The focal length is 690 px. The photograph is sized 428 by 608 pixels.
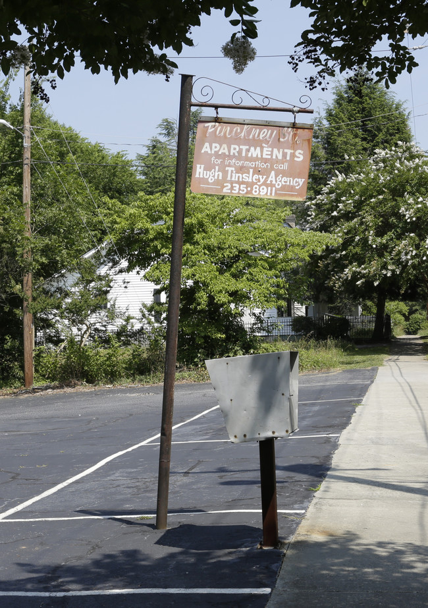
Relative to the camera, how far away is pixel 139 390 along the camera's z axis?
2172cm

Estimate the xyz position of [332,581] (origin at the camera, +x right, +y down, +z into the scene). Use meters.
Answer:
(0.81, 1.91, 4.76)

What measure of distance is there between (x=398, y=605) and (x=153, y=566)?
6.64ft

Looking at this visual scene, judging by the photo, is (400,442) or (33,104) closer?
(400,442)

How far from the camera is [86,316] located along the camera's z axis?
23.4 metres

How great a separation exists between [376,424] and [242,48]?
8636 millimetres

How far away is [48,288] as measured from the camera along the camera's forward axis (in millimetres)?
24062

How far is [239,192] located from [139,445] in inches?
254

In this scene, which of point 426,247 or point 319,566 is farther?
point 426,247

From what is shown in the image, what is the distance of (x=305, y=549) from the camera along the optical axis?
5.48 m

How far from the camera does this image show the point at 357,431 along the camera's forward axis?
11.5 metres

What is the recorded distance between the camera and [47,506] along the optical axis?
314 inches

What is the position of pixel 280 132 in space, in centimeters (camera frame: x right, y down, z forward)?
(66, -169, 680)

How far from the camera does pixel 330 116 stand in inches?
1868

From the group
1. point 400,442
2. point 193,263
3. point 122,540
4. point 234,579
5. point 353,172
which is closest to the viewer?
point 234,579

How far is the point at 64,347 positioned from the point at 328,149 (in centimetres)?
2665

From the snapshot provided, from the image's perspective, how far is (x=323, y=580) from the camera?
4.80m

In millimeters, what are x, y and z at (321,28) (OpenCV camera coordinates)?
(833, -2128, 5340)

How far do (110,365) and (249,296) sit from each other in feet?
17.7

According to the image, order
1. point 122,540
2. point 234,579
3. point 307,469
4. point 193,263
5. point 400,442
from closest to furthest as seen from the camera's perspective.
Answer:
point 234,579, point 122,540, point 307,469, point 400,442, point 193,263

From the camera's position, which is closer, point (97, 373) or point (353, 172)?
point (97, 373)

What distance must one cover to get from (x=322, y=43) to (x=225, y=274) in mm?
17194

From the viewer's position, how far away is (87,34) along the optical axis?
4.05 metres
